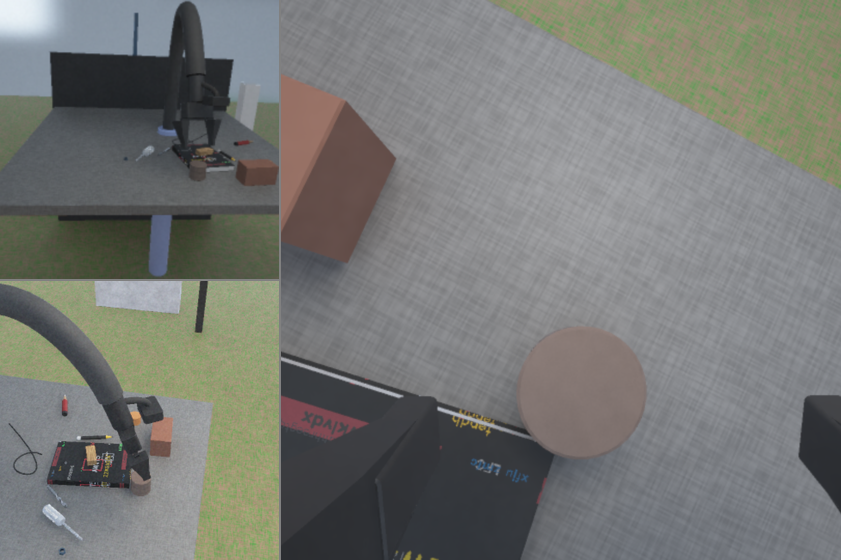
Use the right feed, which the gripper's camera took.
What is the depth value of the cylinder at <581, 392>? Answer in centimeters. 16.6
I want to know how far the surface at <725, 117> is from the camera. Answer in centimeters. 98.4
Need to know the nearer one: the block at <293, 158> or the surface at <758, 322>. block at <293, 158>
